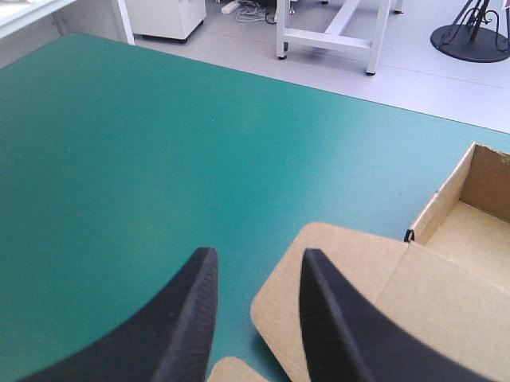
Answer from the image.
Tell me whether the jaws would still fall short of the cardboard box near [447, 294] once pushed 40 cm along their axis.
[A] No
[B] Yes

[A]

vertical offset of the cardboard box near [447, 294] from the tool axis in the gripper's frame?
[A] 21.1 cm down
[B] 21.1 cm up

[A]

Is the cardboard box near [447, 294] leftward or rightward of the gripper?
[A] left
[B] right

[B]

